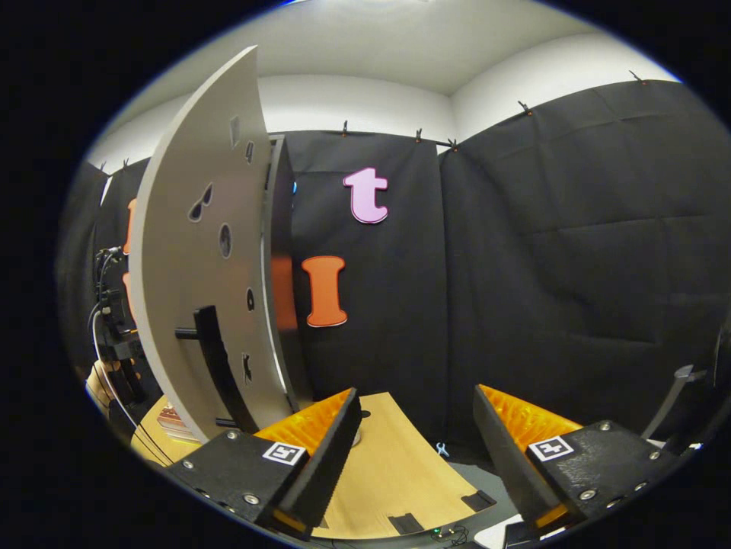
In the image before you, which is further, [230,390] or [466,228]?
[466,228]

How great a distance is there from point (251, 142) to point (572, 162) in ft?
1.130

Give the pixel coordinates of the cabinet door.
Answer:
[202,259]

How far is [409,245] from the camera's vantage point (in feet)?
1.373

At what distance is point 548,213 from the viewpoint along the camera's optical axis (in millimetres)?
242

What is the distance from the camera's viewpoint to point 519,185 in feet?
0.938

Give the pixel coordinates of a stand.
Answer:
[670,399]

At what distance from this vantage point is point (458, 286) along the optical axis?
417mm

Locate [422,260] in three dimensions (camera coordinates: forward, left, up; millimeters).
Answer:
(424, -102, 29)

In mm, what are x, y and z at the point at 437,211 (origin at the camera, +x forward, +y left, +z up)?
(435, -133, 137)

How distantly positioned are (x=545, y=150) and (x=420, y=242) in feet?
0.912

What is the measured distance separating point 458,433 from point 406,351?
10.34 inches

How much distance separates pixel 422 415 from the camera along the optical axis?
0.418 m

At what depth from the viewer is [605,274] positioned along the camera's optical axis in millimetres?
168

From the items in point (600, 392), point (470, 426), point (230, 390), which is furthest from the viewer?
point (470, 426)

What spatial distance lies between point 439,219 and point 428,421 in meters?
0.478

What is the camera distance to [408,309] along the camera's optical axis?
1.362ft

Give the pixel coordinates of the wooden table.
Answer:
(396, 473)

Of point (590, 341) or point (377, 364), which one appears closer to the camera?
point (590, 341)

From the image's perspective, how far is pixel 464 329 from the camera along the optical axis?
0.403 m
